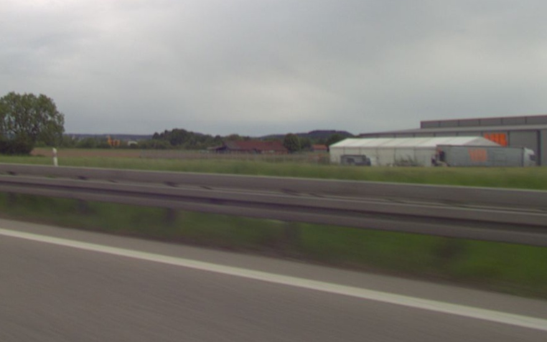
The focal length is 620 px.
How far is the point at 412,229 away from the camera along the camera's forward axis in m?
7.21

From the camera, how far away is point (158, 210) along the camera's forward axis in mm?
9467

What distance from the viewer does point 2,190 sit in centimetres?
1084

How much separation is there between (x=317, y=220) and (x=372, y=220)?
65 centimetres

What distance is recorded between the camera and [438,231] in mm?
7044

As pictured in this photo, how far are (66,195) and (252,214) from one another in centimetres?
359

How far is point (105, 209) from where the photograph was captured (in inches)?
402

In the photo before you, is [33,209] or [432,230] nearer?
[432,230]

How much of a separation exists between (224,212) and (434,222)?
2645 mm

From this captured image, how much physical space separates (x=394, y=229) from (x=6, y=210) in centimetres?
720

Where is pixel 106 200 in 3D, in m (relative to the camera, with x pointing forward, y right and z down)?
(9.43, -2.60, 0.47)

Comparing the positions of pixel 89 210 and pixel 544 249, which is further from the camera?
pixel 89 210

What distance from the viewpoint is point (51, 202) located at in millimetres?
10878

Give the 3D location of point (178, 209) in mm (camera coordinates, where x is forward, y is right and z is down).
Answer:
(8759, -1354, 533)

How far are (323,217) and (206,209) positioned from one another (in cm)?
171

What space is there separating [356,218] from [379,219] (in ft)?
0.96

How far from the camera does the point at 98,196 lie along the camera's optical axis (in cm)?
956

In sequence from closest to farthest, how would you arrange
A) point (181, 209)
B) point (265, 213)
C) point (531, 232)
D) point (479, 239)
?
point (531, 232)
point (479, 239)
point (265, 213)
point (181, 209)

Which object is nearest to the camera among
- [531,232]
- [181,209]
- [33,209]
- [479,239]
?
[531,232]

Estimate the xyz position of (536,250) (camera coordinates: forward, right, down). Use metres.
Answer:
(7.03, 2.59, 0.76)

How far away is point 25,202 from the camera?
36.8ft

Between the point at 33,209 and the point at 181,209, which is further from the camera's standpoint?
the point at 33,209

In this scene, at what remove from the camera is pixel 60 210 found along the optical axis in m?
10.7
